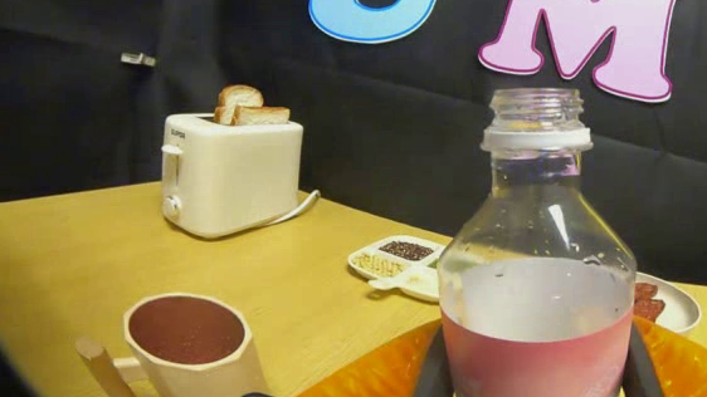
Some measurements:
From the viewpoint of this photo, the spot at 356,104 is 76.8 centimeters away.
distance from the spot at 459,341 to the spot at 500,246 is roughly 3.6 centimeters
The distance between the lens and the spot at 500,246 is 9.9 centimeters.
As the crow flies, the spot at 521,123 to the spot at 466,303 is 5.6 centimeters.
